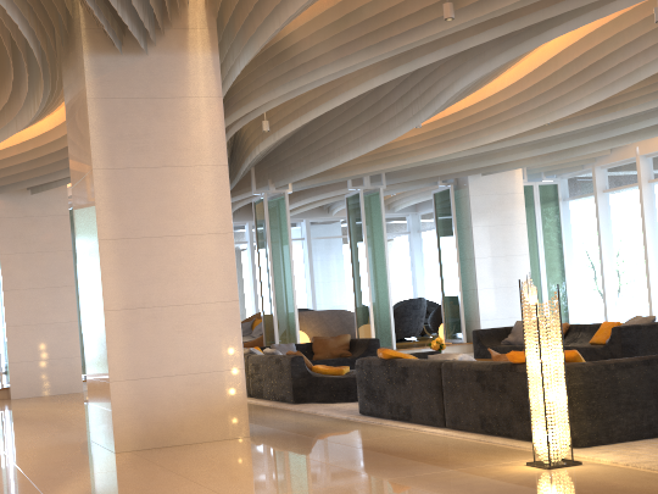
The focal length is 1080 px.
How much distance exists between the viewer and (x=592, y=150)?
1943 cm

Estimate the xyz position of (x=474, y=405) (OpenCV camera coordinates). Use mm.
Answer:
(1158, 1266, 8651)

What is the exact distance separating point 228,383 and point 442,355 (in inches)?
76.9

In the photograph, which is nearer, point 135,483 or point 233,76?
point 135,483

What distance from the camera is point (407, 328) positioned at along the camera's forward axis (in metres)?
24.9

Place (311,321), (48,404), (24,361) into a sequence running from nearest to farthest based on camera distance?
(48,404) < (24,361) < (311,321)

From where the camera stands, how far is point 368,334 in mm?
21368

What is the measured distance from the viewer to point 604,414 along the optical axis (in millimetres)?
7512

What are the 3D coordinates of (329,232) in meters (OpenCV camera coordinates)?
(0.01, -0.38, 28.97)

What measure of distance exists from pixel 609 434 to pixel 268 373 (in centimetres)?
648

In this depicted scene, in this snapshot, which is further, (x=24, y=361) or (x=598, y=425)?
(x=24, y=361)

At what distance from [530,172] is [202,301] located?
47.8 feet

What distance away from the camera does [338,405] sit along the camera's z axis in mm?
12127

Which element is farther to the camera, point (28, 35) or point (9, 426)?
point (9, 426)

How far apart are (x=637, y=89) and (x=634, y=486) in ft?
33.5

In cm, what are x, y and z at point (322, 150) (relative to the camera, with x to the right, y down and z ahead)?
(-12, -160, 1820)

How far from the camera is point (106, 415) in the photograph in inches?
377

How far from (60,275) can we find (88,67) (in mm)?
9725

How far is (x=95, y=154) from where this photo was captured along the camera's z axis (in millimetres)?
9472

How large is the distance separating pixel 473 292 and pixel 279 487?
50.5ft

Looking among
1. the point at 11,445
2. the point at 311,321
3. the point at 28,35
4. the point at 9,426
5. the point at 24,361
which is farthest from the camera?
the point at 311,321

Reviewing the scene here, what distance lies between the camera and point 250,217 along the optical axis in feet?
90.6

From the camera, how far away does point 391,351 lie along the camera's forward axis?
10216 mm
